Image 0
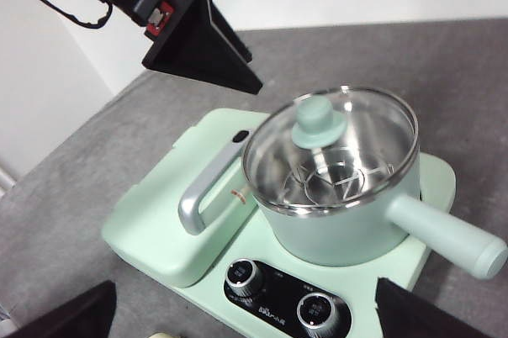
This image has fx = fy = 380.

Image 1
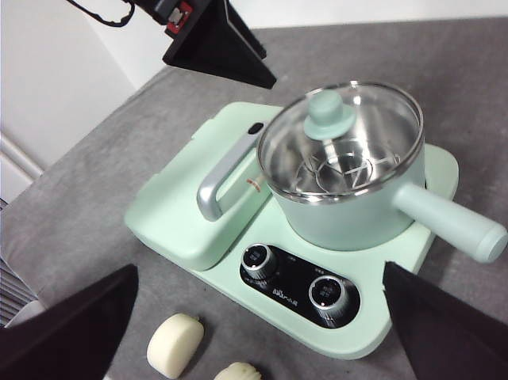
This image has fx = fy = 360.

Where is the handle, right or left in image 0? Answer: right
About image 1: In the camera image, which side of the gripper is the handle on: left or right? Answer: right
